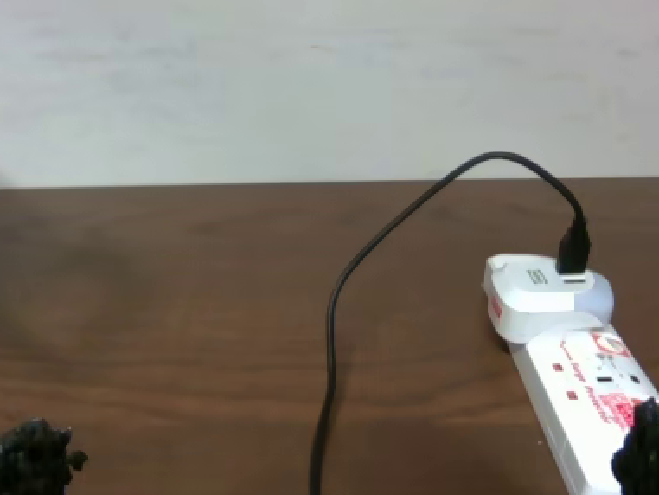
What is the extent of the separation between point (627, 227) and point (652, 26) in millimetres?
196

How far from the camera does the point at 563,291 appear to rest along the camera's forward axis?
323 millimetres

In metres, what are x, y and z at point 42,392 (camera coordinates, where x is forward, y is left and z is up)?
(0.352, 0.182, -0.092)

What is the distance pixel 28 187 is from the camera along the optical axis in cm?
62.4

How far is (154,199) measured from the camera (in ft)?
1.968

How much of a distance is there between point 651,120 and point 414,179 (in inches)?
9.71

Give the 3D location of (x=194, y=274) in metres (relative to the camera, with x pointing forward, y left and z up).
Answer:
(0.465, 0.112, -0.022)

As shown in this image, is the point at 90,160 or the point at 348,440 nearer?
the point at 348,440

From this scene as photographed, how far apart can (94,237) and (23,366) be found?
18.0cm

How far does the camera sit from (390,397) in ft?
1.094

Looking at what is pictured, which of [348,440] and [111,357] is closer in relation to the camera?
[348,440]

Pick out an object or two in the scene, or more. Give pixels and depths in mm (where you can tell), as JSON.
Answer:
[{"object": "white adapter", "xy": [543, 291], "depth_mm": 324}, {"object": "cable", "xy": [332, 355]}]

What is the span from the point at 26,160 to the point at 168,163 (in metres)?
0.154

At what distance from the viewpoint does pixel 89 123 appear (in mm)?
587

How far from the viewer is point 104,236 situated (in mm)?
533

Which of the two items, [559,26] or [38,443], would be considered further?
[559,26]

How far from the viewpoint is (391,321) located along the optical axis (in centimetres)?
39.8

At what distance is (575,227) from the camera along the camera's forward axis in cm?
33.8
